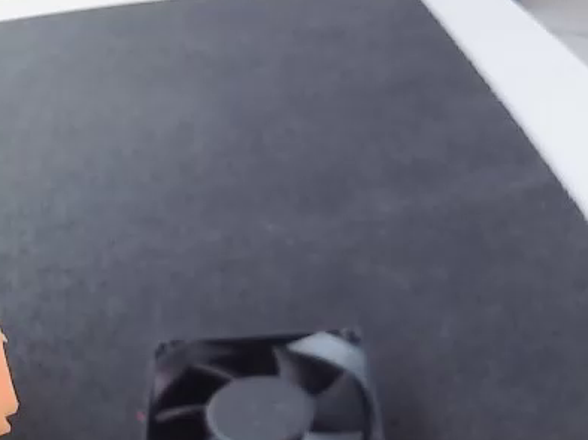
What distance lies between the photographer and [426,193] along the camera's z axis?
20.94 inches

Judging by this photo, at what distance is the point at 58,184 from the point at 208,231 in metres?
0.133

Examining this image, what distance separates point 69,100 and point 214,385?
416 mm

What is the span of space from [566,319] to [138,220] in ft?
0.877

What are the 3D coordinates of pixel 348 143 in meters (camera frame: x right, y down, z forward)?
(0.039, -0.055, 0.594)

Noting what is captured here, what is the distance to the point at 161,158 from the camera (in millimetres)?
583

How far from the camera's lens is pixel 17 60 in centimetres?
79.0

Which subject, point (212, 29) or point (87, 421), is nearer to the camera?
point (87, 421)

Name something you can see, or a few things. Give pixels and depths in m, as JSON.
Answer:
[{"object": "fan", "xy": [263, 434], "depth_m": 0.313}]

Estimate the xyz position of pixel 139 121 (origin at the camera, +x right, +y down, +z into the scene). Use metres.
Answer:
(-0.123, -0.078, 0.643)

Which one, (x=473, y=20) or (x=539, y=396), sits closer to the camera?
(x=539, y=396)

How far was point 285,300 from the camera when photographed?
1.442 feet

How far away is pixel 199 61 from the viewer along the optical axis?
0.754 meters

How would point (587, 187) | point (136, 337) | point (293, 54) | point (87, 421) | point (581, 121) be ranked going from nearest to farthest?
point (87, 421), point (136, 337), point (587, 187), point (581, 121), point (293, 54)

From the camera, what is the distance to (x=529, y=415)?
35.6cm

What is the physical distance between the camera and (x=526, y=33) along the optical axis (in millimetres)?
838

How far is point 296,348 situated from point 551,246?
195 mm

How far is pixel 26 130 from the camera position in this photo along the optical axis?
2.101 ft
